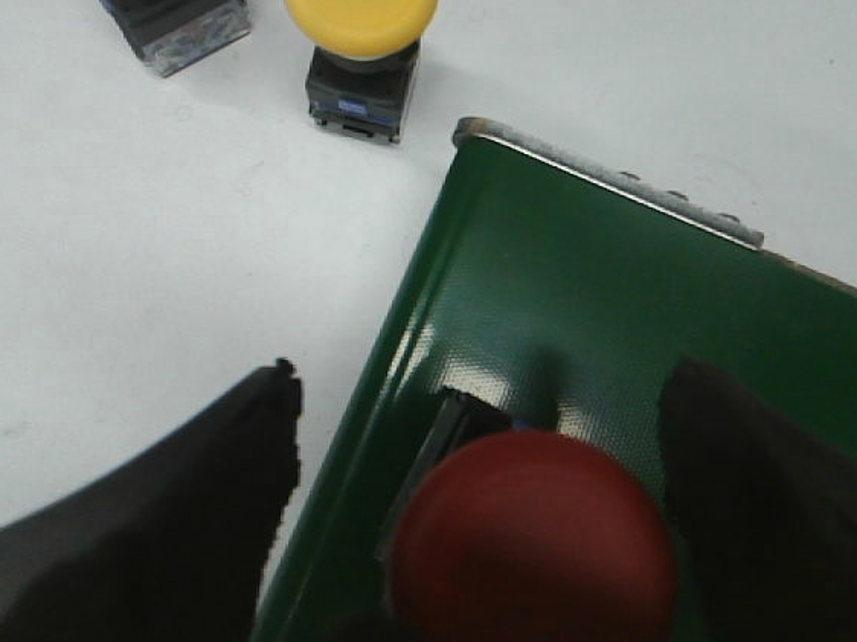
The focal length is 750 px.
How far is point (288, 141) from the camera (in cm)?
24.9
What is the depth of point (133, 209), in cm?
23.9
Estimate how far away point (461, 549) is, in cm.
9.0
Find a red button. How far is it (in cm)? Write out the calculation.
Pixel: (529, 539)
Edges: (395, 536), (668, 536)
Size in pixels = 668 − 395 = 273 px
Real size ≈ 3.4 cm
Depth = focal length × real size ÷ size in pixels = 750 × 3.4 ÷ 273 = 9.3 cm
